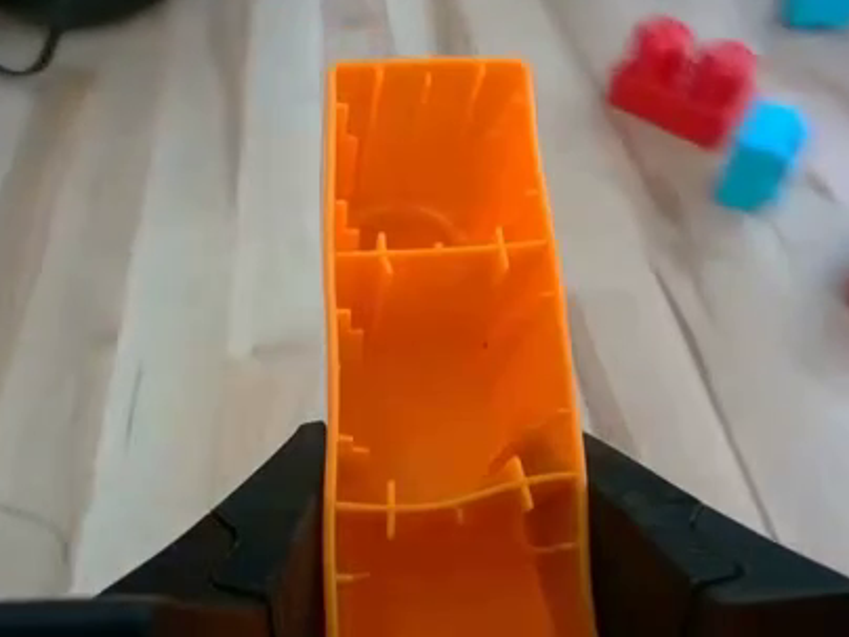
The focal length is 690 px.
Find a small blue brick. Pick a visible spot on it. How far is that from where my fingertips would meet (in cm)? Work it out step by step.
Where the fingertips would meet: pixel (448, 458), depth ≈ 10.9 cm
Small blue brick: pixel (772, 135), depth ≈ 27.6 cm
Ahead = object depth − fingertip depth = 27.6 − 10.9 = 16.7 cm
Right of the fingertips ≈ 14.8 cm
Down from the fingertips ≈ -10.2 cm
Total distance = √(ahead² + right² + down²) = √(16.7² + 14.8² + (-10.2)²) = 24.5 cm
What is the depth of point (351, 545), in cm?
8.4
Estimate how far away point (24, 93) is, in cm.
40.2
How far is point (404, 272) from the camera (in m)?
0.10
